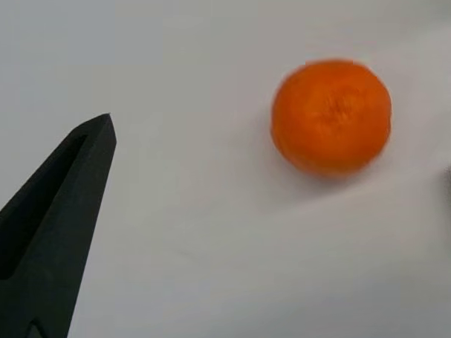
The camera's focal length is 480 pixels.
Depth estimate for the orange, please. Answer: 26.1 cm or so.
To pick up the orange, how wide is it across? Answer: Approximately 6.8 cm.
